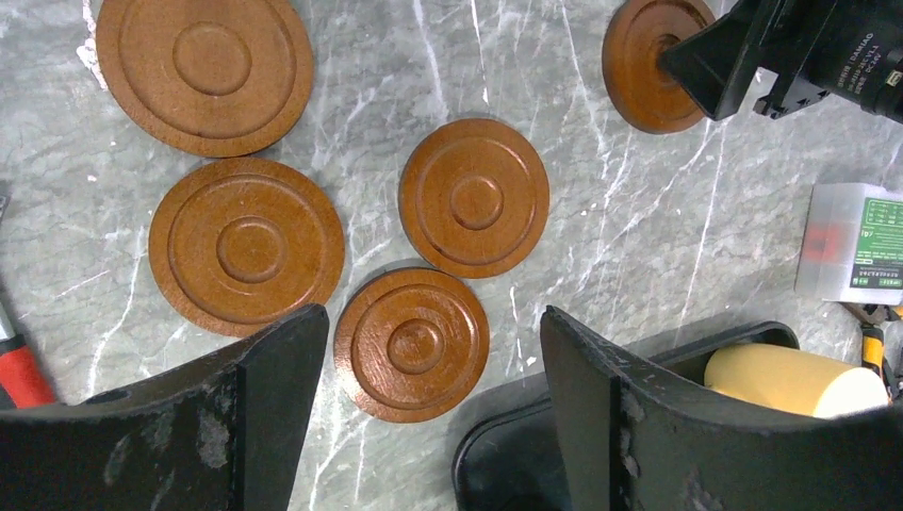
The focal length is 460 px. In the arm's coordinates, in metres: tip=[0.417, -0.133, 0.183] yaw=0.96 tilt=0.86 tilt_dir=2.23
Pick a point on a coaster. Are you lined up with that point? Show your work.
Coaster: at (246, 245)
Where the gripper would land, going straight down: (359, 266)
Offset right in the picture ≈ -0.069 m
Offset up in the picture ≈ 0.014 m
Picture right, in the arm's axes = (cos(yaw), sin(yaw)) = (cos(0.96), sin(0.96)) = (0.574, 0.819)
Picture up, in the arm's axes = (-sin(yaw), cos(yaw)) = (-0.819, 0.574)
Move = offset right × picture right + offset up × picture up = -0.069 × (0.574, 0.819) + 0.014 × (-0.819, 0.574) = (-0.051, -0.048) m
Goal = tip + move = (0.417, -0.133) + (-0.051, -0.048) = (0.366, -0.181) m
Distance to move = √((-0.051)² + (-0.048)²) = 0.070 m
Lined up (within 0.02 m)? 0.070 ≥ 0.02, so no
